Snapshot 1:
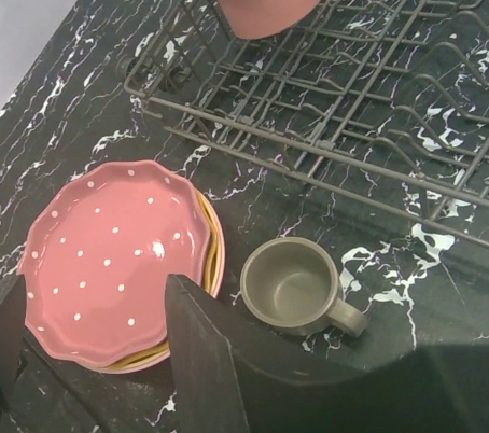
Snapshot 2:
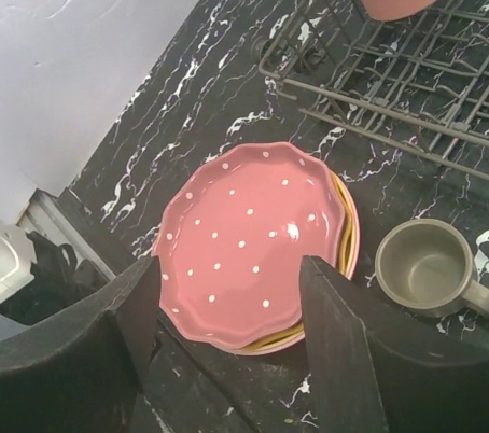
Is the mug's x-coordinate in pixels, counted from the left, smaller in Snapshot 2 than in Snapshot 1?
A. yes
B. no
B.
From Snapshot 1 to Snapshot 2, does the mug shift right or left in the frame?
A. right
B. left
A.
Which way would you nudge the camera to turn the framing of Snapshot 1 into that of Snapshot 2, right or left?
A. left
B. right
A.
